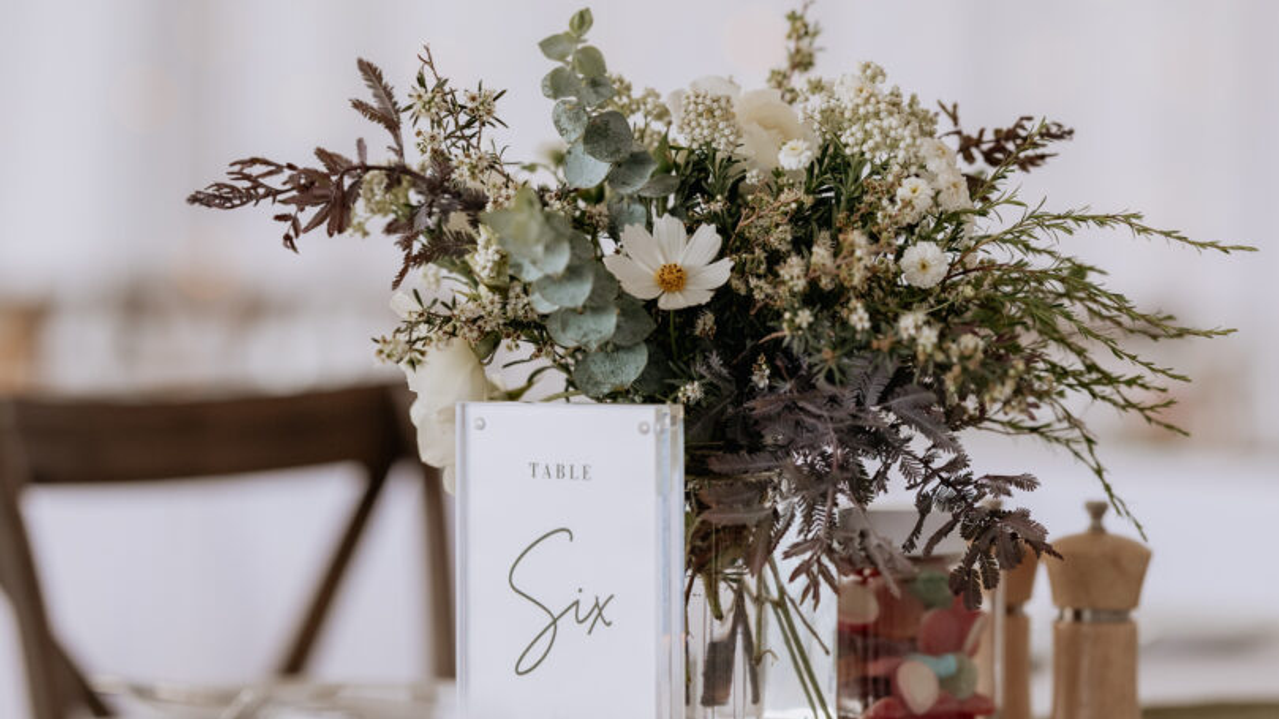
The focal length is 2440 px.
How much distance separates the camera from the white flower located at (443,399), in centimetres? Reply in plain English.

From where the picture was taken, the white flower located at (443,399) is about 101.0 cm away.

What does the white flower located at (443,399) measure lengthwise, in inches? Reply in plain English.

A ruler laid along the white flower located at (443,399) would read about 2.4 in.

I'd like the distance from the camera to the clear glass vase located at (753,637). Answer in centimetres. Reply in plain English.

Along the camera's viewing axis, the clear glass vase located at (753,637) is 99.5 cm out.

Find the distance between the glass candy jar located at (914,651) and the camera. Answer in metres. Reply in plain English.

The distance between the lens and the glass candy jar located at (914,651) is 1.045 m.

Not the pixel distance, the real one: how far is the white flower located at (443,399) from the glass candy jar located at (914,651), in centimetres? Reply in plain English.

Between the white flower located at (443,399) and the glass candy jar located at (914,651), the distance is 22.8 cm.

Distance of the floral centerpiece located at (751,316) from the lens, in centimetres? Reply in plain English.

The camera sees the floral centerpiece located at (751,316) at a depth of 98.6 cm.

